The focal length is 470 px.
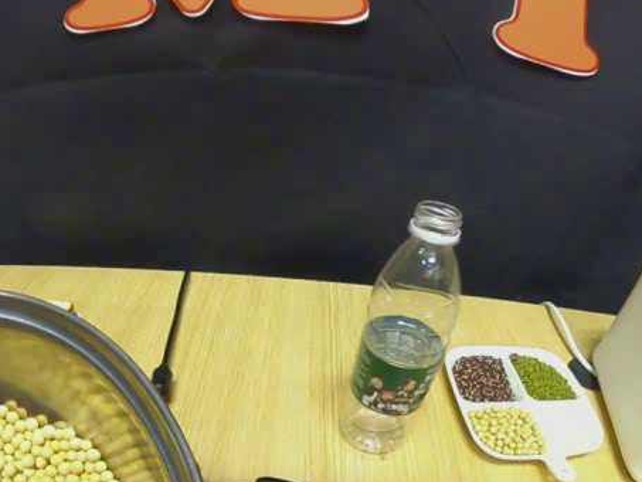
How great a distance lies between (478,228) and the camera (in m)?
0.634

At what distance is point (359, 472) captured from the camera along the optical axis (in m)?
0.315

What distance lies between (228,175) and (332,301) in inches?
8.84

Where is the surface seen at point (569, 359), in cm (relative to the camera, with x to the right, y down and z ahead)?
(32.0, 14.5, 49.7)

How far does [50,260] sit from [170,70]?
1.183 feet

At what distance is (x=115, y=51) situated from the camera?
45.9cm

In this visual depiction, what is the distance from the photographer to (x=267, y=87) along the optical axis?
1.703ft

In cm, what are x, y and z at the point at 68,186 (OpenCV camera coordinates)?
(-32.5, -10.0, 53.5)

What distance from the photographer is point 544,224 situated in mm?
633

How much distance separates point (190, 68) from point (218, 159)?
139 mm

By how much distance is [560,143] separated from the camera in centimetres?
57.6

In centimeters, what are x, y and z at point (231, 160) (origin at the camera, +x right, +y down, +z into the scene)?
(-10.9, -11.9, 56.5)

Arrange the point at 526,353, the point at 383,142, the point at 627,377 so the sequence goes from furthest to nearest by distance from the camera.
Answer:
the point at 383,142, the point at 526,353, the point at 627,377

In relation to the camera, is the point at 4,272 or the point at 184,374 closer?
the point at 184,374

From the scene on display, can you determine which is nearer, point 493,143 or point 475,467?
point 475,467

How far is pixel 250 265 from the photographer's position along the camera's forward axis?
0.640 metres

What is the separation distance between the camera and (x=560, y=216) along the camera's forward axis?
627mm

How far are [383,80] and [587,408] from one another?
1.565 ft

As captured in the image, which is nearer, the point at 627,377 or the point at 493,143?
the point at 627,377

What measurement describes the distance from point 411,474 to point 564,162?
52.4cm

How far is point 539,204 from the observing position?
61.9cm

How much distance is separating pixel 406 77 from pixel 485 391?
41.8cm

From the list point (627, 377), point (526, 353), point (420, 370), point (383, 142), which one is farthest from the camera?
point (383, 142)
